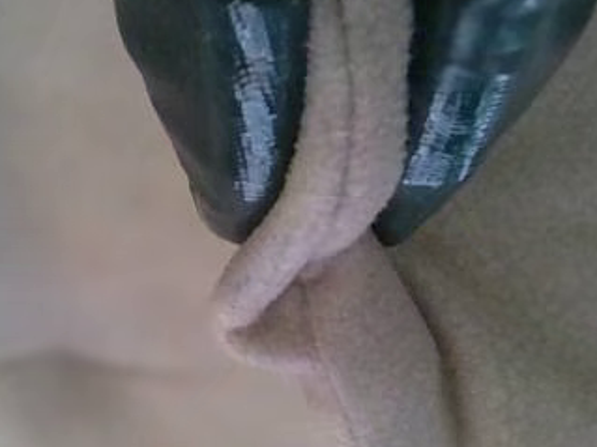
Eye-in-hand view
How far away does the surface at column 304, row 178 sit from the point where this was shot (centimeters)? Somewhere near 6.9 cm.
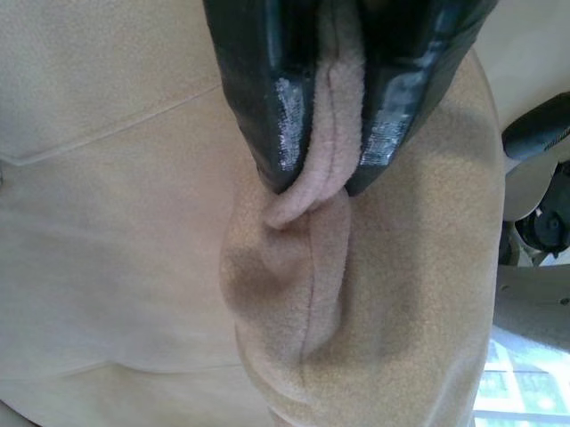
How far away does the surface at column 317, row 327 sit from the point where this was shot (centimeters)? Somewhere near 10.0 cm.
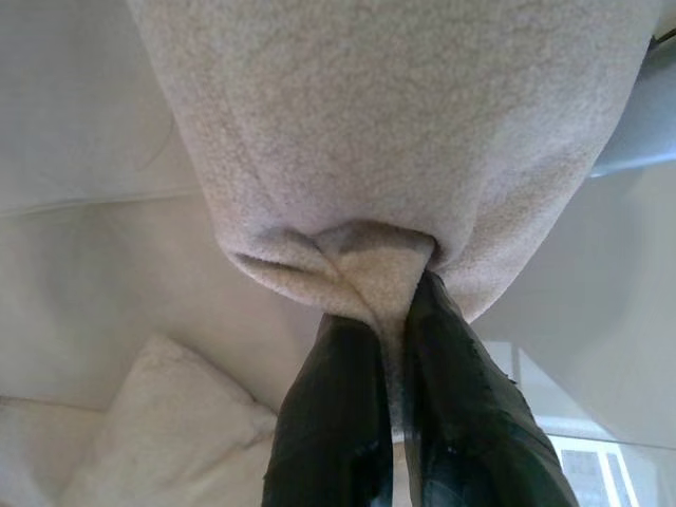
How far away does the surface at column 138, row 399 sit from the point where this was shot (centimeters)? Somewhere near 43.2 cm.
